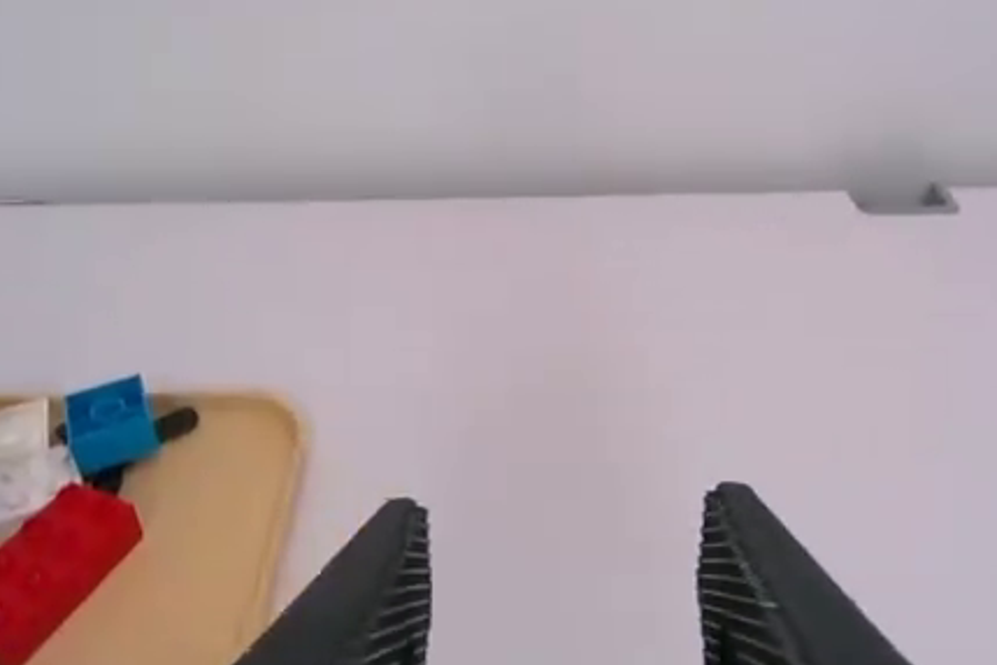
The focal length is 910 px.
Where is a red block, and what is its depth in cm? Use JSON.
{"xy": [40, 575], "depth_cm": 32.1}
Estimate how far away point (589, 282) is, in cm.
51.6
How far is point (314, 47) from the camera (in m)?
0.566
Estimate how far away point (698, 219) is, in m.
0.571
